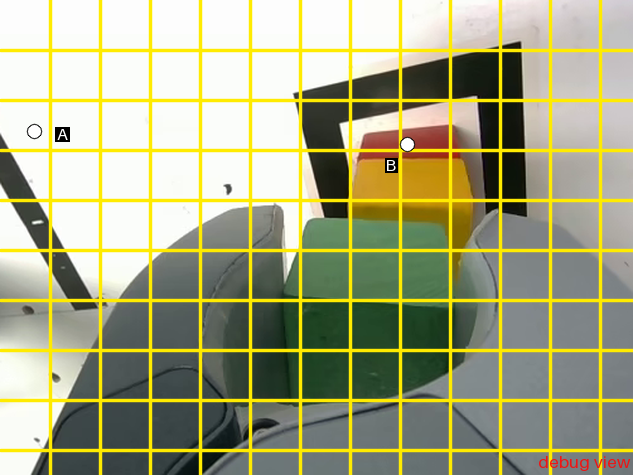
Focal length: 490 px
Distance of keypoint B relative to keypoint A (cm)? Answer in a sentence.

As the crow flies, keypoint A to keypoint B is 20.2 cm.

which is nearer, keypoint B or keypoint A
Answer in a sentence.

Comparing keypoint B and keypoint A, the smaller distance from the camera belongs to keypoint B.

